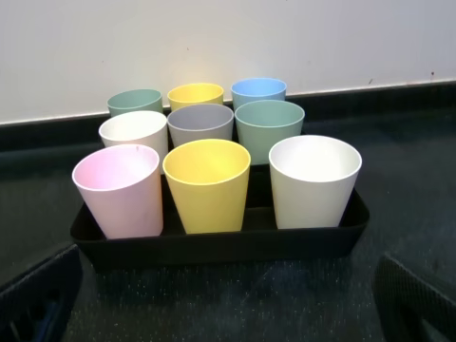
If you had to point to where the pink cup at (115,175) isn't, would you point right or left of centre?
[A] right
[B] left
[A] right
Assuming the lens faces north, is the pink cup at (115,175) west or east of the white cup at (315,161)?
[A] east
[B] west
[B] west
